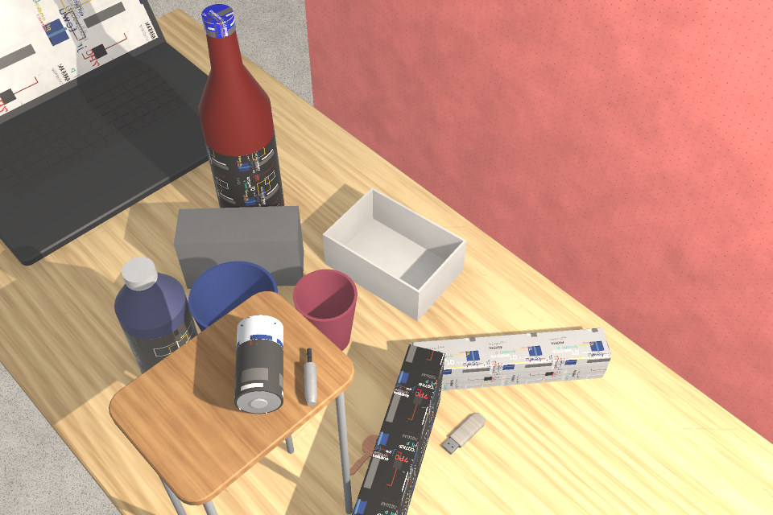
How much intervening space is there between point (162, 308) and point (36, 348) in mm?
214

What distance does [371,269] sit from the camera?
3.050 ft

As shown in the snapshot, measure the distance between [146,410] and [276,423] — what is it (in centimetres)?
9.1

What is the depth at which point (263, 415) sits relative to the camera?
0.582m

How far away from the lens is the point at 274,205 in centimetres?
97.2

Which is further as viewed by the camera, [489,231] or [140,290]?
[489,231]

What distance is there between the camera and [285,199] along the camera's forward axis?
105.3 centimetres

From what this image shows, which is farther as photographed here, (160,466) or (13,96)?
(13,96)

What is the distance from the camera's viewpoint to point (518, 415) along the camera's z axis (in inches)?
34.12

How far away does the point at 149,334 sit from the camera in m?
0.802

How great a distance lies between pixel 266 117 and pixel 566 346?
1.284 feet

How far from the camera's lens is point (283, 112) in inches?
45.47

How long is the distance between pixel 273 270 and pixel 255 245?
49 mm

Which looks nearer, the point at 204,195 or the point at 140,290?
the point at 140,290

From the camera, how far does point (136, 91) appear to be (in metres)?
1.162

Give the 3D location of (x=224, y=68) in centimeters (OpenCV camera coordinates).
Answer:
(-15.9, -18.5, 82.6)

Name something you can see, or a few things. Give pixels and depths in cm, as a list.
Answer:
- plug [310, 380]: 59.0 cm
- laptop [88, 117]: 112.8 cm

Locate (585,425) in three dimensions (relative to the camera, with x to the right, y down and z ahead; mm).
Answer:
(204, 172, 860)
